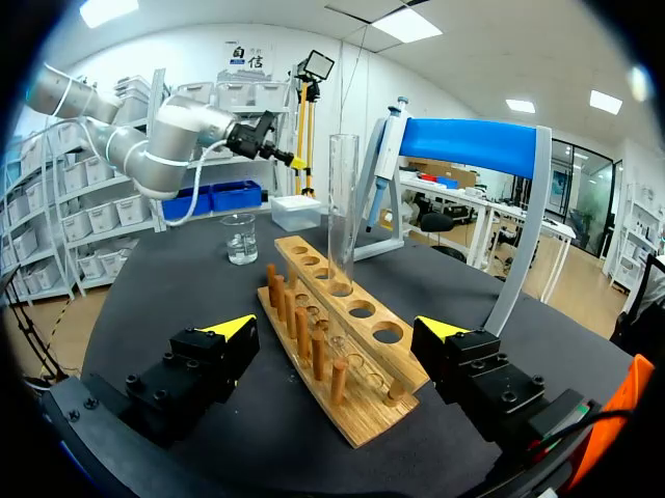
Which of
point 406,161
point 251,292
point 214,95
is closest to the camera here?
point 251,292

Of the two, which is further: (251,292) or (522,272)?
(251,292)

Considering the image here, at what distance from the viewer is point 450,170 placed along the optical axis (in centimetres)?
277.9

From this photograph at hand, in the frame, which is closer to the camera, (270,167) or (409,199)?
(270,167)

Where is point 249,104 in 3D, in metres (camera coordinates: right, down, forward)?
(-0.732, -1.160, 1.470)

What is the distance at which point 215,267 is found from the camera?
368mm

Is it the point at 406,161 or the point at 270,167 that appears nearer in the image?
the point at 270,167

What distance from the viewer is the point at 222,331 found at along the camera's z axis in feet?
0.253

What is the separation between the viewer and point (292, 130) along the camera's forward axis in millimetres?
1649

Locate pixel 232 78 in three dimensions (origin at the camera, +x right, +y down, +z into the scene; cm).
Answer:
(-107.4, -168.2, 158.2)

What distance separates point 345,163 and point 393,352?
125mm

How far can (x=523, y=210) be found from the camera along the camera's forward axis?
1.360 metres

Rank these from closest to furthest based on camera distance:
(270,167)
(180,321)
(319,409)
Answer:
(319,409), (180,321), (270,167)

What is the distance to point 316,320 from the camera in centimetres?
24.7

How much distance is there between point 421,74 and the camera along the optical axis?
2759mm

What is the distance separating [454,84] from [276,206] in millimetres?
4302

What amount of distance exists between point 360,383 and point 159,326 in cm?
26.6

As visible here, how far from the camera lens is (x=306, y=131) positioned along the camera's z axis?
7.132 ft

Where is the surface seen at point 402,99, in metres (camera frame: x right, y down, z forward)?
(0.105, -0.230, 0.286)

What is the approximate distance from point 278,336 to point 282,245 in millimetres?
110

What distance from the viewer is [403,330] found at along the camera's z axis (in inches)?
5.49

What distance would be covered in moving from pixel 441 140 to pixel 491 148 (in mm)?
78

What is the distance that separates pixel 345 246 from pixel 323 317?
4.90 inches
